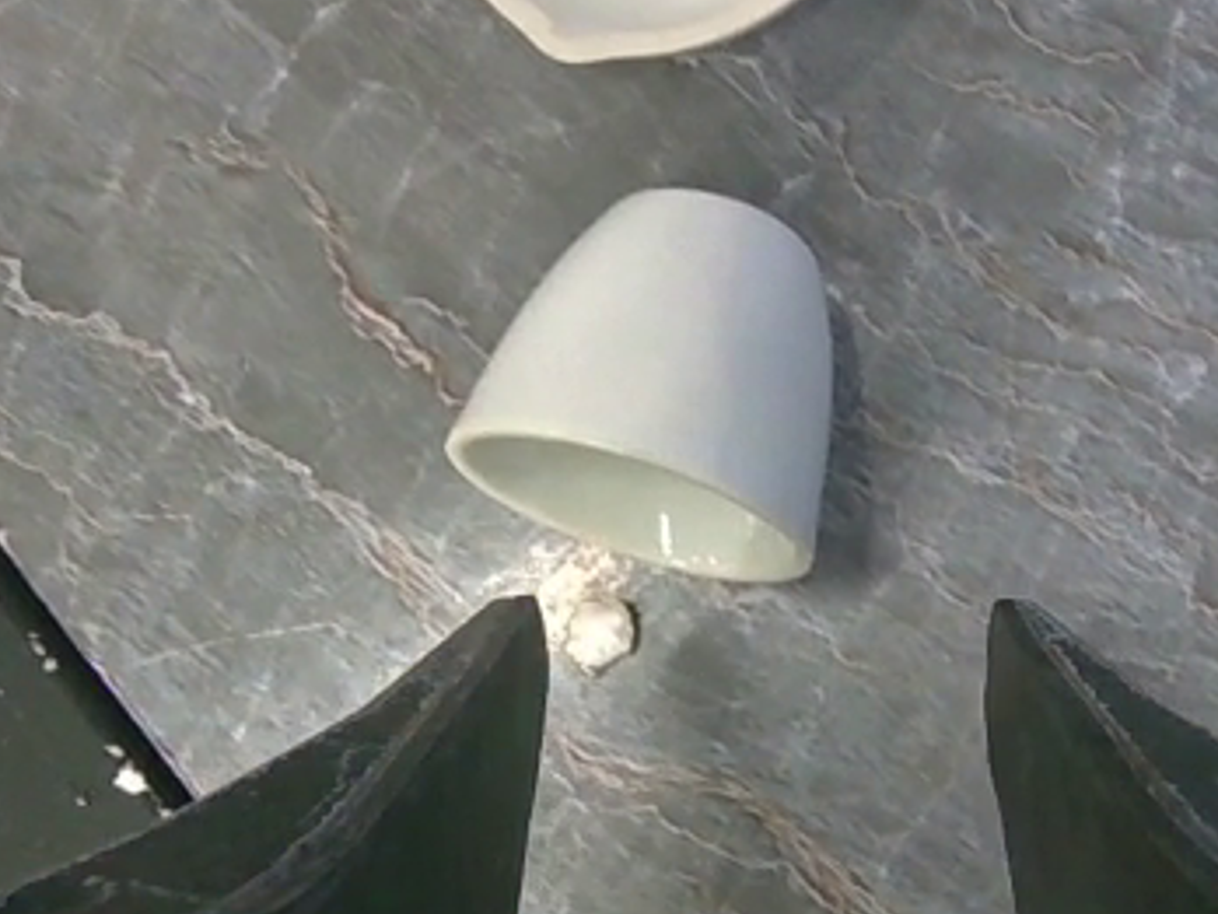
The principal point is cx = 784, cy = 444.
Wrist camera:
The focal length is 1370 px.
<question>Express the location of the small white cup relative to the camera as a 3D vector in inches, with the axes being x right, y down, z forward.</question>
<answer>(-0.6, -0.1, 5.7)</answer>
